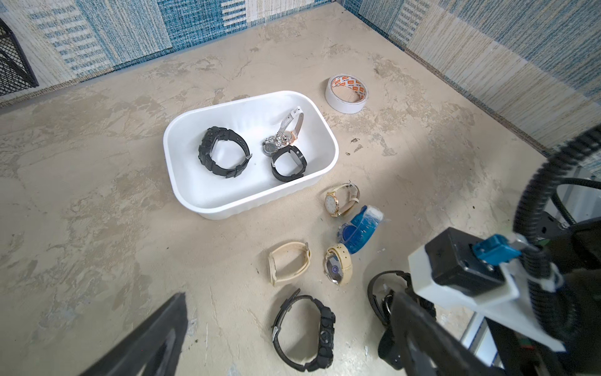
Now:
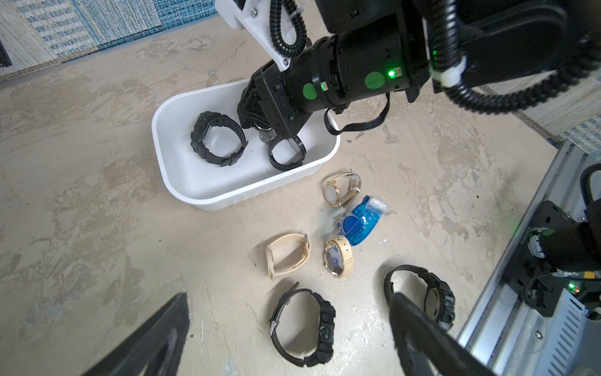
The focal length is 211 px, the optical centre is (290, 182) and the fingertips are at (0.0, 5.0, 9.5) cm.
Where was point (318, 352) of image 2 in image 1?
[318, 357]
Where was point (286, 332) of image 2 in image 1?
[287, 338]
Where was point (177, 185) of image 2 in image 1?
[186, 195]
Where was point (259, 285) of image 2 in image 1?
[262, 292]
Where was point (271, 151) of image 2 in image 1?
[274, 163]
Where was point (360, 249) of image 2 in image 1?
[359, 258]
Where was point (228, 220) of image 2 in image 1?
[232, 229]
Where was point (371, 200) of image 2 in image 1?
[368, 209]
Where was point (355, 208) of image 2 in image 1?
[354, 217]
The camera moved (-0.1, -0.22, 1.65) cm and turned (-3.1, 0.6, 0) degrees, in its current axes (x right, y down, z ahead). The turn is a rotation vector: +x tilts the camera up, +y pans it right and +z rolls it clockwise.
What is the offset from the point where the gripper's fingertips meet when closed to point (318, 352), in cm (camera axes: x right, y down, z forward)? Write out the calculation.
In image 1: (318, 357)
Lens distortion: small
Without the rotation = (318, 357) rotated by (3.1, -0.6, 0) degrees = (315, 338)
Disparity in y = 338 − 352 = -14 px
Pixels from centre = 338 − 182 = 156 px
Depth = (focal length × move down − pixels from centre × move ahead) / disparity = (211 × (-0.22) − 156 × 1.65) / (-14) = (-46.42 − 257.4) / (-14) = -303.82 / (-14) = 21.7 cm
Right of the camera ≈ 2.9 cm
Down from the camera ≈ 16.5 cm
From the fingertips = (right, down, depth) − fingertips = (2.9, 16.5, 21.7) − (0.0, 5.0, 9.5) = (2.9, 11.5, 12.2) cm
Between the fingers? no
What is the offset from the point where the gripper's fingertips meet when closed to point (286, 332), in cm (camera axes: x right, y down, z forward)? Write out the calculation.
In image 1: (287, 338)
Lens distortion: small
Without the rotation = (287, 338) rotated by (3.1, -0.6, 0) degrees = (285, 321)
Disparity in y = 321 − 332 = -11 px
Pixels from centre = 321 − 182 = 139 px
Depth = (focal length × move down − pixels from centre × move ahead) / disparity = (211 × (-0.22) − 139 × 1.65) / (-11) = (-46.42 − 229.35) / (-11) = -275.77 / (-11) = 25.1 cm
Right of the camera ≈ -0.5 cm
Down from the camera ≈ 16.8 cm
From the fingertips = (right, down, depth) − fingertips = (-0.5, 16.8, 25.1) − (0.0, 5.0, 9.5) = (-0.5, 11.8, 15.6) cm
Between the fingers? no
